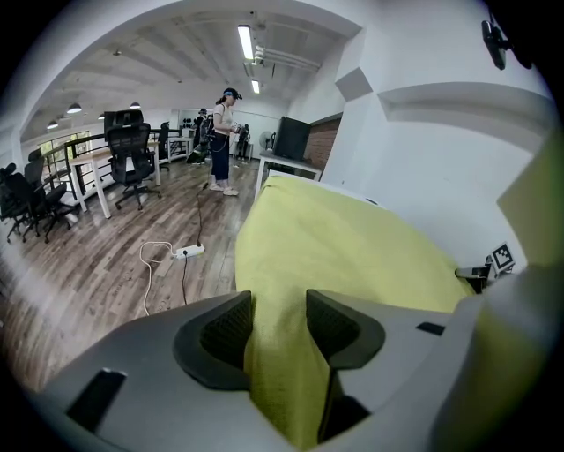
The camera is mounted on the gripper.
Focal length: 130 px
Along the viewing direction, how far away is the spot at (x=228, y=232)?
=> 1.37 m
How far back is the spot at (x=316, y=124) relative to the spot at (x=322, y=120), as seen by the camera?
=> 0.30 m
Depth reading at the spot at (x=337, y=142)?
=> 1.07 m
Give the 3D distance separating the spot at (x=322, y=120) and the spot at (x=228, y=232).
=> 2.09 m
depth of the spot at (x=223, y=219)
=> 1.55 m
